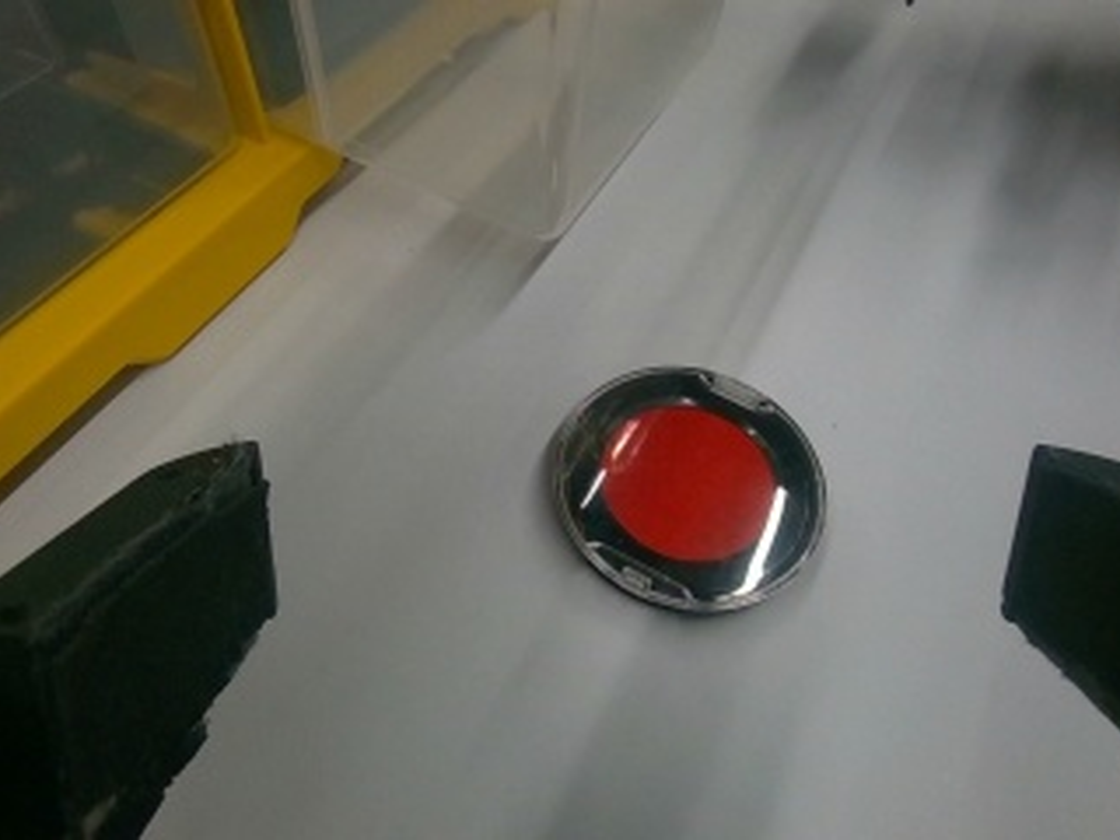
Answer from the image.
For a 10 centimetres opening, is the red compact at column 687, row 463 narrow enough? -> yes
